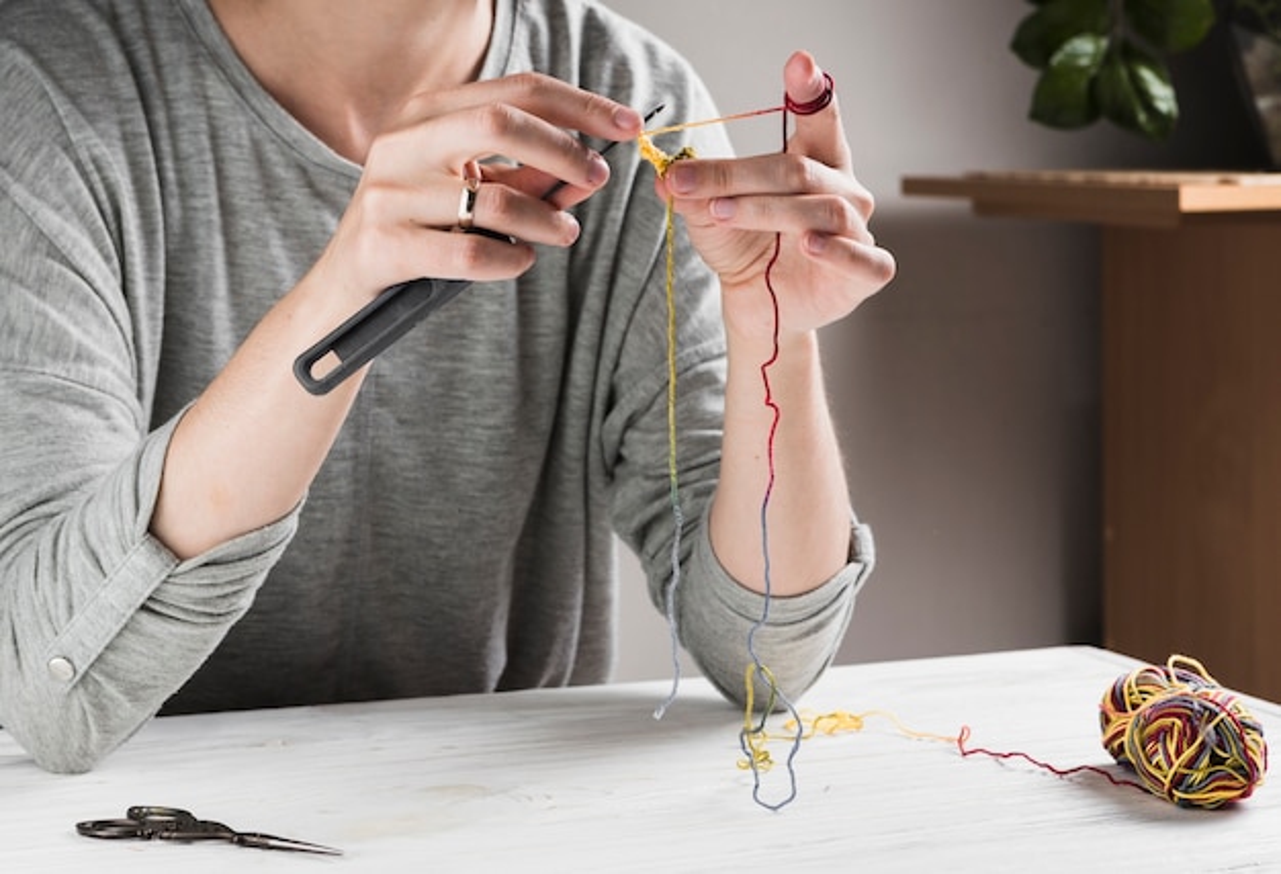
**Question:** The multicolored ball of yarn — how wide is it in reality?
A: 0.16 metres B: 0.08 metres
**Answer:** B: 0.08 metres

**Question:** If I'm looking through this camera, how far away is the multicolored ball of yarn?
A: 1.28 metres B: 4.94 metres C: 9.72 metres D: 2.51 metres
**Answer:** A: 1.28 metres

